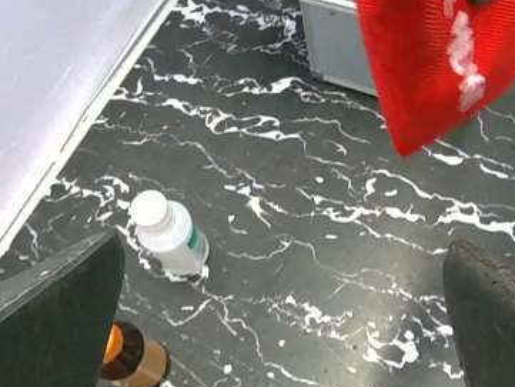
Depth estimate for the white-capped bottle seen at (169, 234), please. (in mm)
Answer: roughly 441 mm
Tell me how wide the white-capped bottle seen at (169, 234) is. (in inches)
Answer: roughly 1.7 in
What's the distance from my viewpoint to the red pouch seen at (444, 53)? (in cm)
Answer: roughly 18.0 cm
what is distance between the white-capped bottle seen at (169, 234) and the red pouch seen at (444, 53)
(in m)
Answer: roughly 0.309 m
